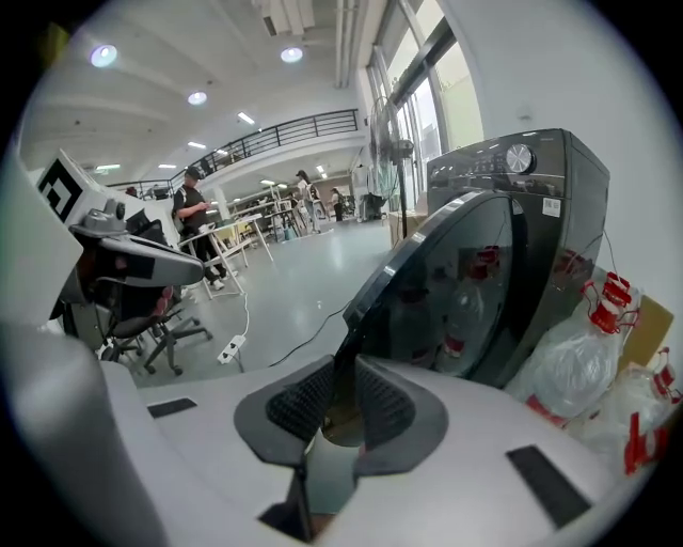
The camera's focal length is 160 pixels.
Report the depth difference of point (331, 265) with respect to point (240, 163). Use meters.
-2.24m
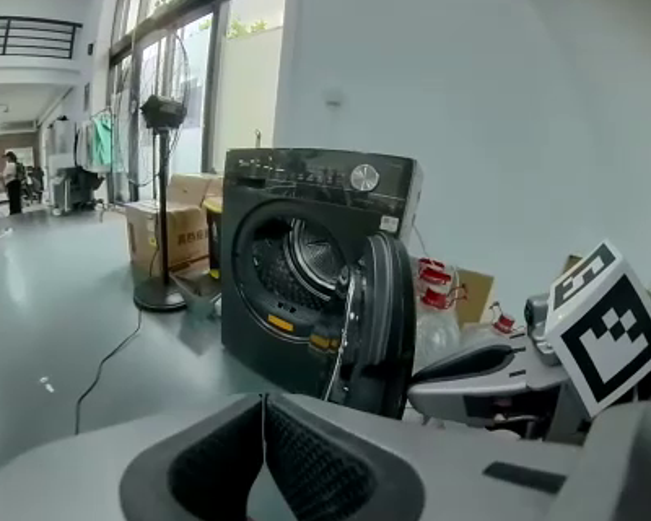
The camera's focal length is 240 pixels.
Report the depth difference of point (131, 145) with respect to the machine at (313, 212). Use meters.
1.92m
